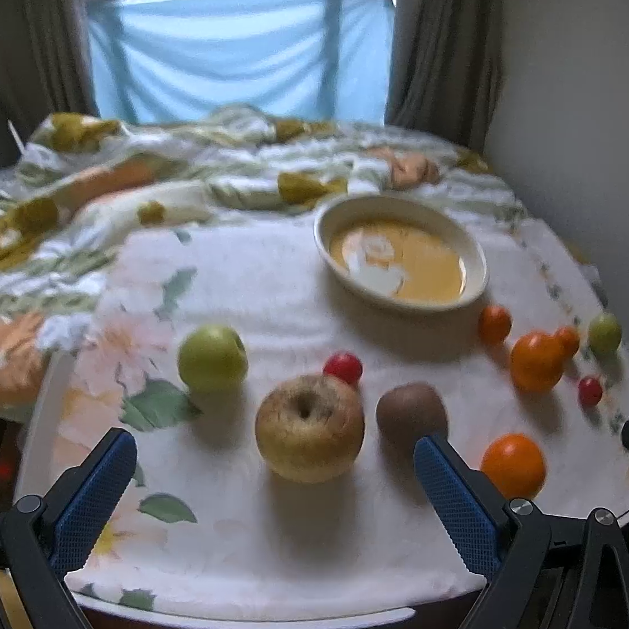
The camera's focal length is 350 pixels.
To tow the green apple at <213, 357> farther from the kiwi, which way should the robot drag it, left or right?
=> left
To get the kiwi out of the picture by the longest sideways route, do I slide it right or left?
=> left
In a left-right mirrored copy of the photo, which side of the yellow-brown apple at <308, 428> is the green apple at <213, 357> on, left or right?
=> right
